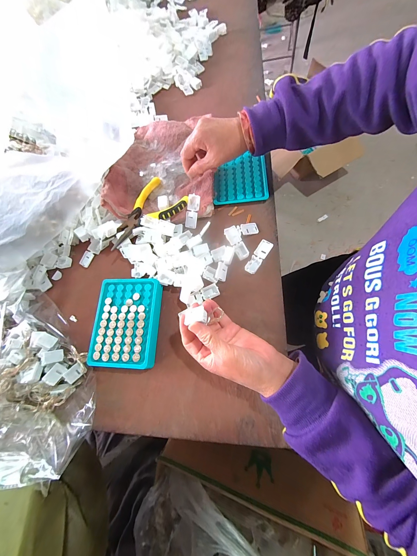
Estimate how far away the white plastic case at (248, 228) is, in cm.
36.6
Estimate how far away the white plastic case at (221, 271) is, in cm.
34.5
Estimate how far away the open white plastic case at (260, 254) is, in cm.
34.4
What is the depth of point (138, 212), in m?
0.376
